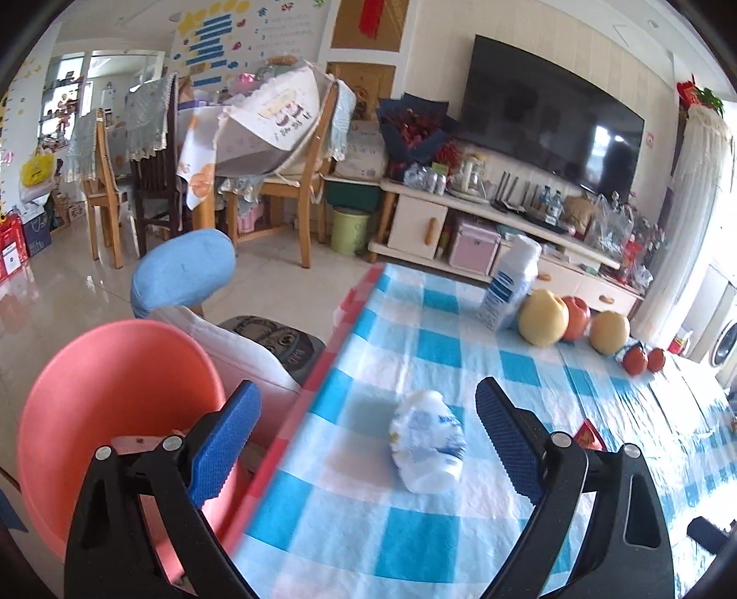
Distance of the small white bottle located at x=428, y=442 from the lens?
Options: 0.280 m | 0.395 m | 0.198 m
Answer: 0.198 m
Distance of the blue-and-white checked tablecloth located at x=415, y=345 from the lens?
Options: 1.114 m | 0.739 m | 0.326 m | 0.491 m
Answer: 0.326 m
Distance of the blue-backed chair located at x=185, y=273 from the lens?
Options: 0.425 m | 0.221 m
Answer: 0.425 m
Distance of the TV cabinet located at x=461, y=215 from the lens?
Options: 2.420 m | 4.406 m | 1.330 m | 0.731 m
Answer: 1.330 m
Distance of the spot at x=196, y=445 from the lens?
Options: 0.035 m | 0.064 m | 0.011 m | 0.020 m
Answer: 0.064 m
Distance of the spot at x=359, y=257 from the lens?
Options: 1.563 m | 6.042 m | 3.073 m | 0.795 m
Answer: 1.563 m
